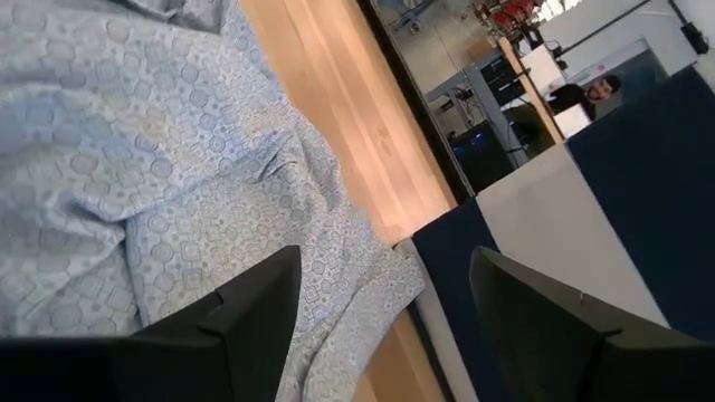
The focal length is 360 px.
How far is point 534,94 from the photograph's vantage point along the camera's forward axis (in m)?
2.92

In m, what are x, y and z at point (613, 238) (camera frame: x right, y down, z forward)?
(0.148, 0.021, 0.208)

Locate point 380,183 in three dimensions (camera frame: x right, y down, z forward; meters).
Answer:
(0.024, -0.018, 0.355)

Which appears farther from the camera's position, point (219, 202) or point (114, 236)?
point (219, 202)

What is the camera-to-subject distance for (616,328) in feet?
0.20

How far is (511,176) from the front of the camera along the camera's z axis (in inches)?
9.69

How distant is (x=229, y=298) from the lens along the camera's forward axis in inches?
2.74

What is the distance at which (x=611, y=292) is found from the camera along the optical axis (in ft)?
0.69

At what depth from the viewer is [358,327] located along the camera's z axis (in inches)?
8.24

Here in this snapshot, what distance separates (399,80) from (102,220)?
458 mm

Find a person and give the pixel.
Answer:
(592, 95)

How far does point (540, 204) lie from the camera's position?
0.23m

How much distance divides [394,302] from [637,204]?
15.4 centimetres

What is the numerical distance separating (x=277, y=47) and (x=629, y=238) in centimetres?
30.3

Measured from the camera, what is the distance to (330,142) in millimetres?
322

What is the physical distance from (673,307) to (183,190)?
252 mm

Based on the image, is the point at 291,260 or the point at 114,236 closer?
the point at 291,260

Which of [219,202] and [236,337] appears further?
[219,202]
